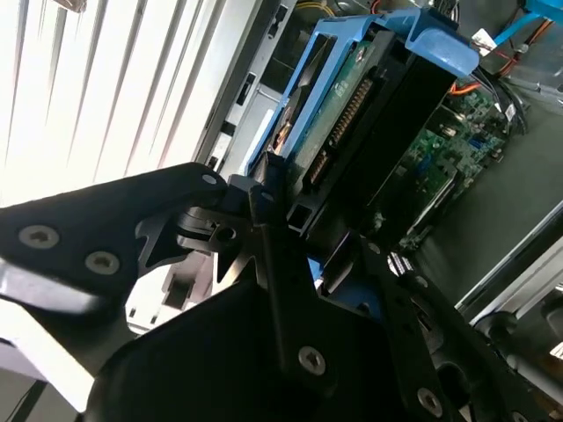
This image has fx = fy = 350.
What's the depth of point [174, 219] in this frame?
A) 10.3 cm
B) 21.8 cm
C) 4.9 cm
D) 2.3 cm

A

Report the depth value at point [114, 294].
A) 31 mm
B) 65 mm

B

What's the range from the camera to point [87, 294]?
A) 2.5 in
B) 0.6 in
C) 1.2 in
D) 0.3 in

A

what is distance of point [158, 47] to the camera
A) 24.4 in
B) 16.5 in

B

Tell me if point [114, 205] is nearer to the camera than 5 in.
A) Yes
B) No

A

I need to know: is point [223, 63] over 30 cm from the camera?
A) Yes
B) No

A

